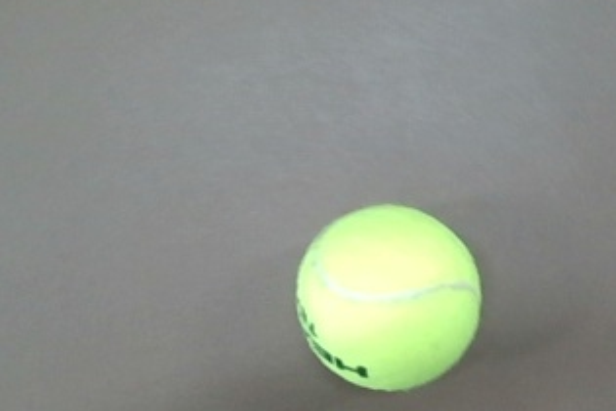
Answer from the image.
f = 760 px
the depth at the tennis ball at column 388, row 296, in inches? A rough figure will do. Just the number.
9
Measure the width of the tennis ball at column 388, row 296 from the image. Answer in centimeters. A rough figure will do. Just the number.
6
